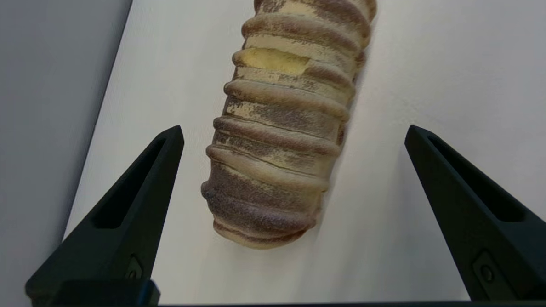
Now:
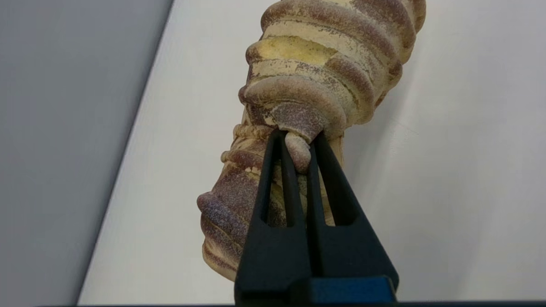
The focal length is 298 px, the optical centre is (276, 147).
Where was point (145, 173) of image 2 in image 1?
[115, 163]
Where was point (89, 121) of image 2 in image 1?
[41, 102]
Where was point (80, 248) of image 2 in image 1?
[40, 251]
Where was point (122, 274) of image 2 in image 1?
hidden
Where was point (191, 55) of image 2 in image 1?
[167, 25]
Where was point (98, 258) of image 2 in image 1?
hidden
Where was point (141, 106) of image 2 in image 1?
[109, 85]
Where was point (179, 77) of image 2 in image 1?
[153, 51]
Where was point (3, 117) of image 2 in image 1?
out of view
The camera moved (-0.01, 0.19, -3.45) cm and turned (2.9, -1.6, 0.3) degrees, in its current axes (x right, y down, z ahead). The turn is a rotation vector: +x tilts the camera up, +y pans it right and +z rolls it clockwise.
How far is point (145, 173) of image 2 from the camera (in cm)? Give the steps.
In image 1: (115, 163)
Lens distortion: small
Corrected for the turn = (115, 163) rotated by (-2.9, 1.6, -0.3) degrees = (125, 179)
Shift in x = 125 - 145 = -20 px
Pixels from centre = 125 - 276 = -151 px
Depth = (focal length * move right - pixels from centre * move ahead) / shift = (298 * (-0.01) - (-151) * (-3.45)) / (-20) = (-2.98 - 520.95) / (-20) = -523.93 / (-20) = 26.2 cm
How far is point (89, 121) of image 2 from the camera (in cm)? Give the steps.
In image 1: (41, 102)
Lens distortion: small
Corrected for the turn = (41, 102) rotated by (-2.9, 1.6, -0.3) degrees = (55, 119)
Shift in x = 55 - 89 = -34 px
Pixels from centre = 55 - 276 = -221 px
Depth = (focal length * move right - pixels from centre * move ahead) / shift = (298 * (-0.01) - (-221) * (-3.45)) / (-34) = (-2.98 - 762.45) / (-34) = -765.43 / (-34) = 22.5 cm
